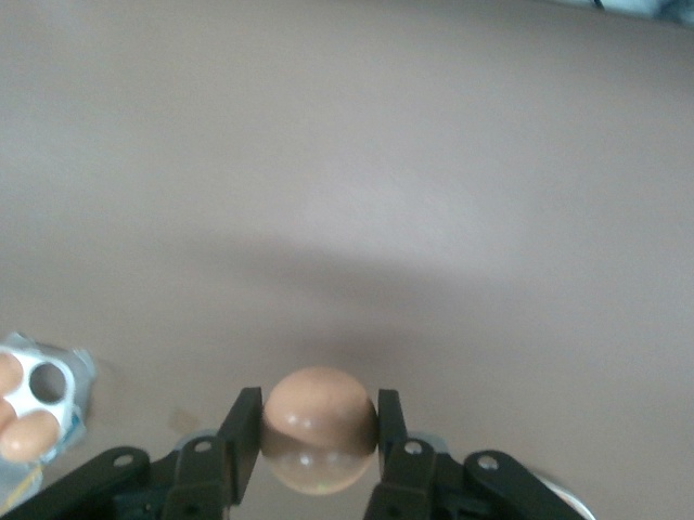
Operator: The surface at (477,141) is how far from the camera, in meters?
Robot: 0.374 m.
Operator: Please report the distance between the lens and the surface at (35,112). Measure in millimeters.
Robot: 404 mm.
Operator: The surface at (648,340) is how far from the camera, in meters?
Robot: 0.373 m.
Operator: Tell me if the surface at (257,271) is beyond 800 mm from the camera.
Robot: Nope.
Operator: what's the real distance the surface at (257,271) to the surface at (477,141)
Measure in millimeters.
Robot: 234 mm.
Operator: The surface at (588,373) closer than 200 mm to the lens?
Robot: Nope.
